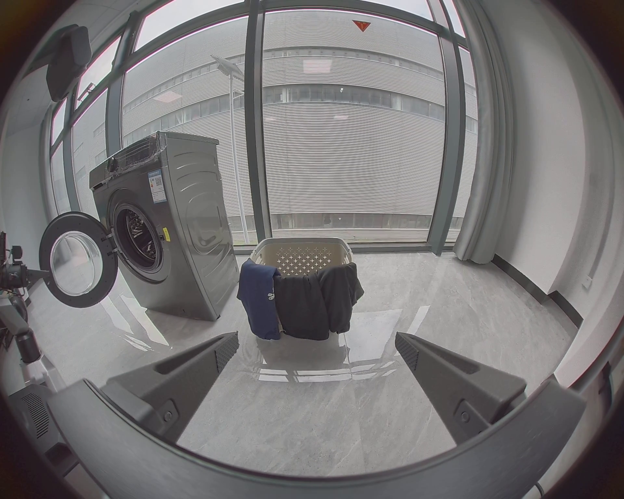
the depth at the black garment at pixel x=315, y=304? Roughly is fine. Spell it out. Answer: fifty-six centimetres
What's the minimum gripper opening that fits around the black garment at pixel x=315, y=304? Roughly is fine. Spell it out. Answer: thirty centimetres
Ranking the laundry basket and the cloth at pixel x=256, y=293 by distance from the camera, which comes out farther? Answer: the laundry basket
